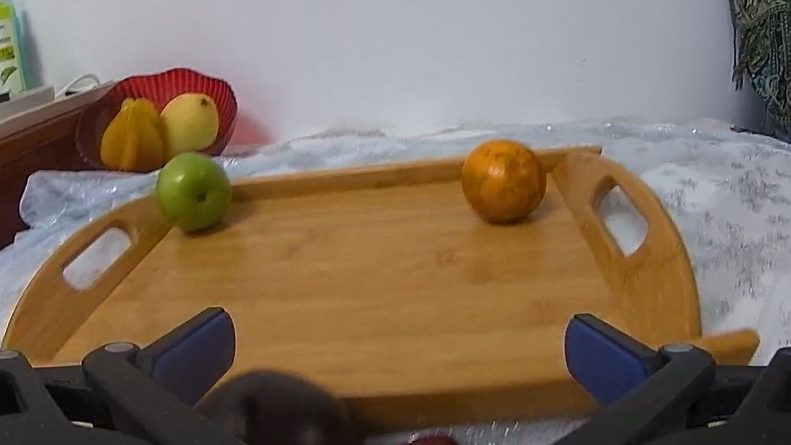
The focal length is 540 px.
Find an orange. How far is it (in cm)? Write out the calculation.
Pixel: (501, 179)
Edge pixels: (479, 145), (526, 215)
Span in pixels = √((526 - 479)² + (215 - 145)²) = 84 px
Real span ≈ 5.2 cm
Distance = focal length · real span / span in pixels = 540 · 5.2 / 84 = 33.4 cm
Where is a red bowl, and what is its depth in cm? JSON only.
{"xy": [166, 85], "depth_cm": 69.7}
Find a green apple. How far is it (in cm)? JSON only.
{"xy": [194, 191], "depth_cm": 36.3}
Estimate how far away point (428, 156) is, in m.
0.544
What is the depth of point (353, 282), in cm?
29.4
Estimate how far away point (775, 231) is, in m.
0.287
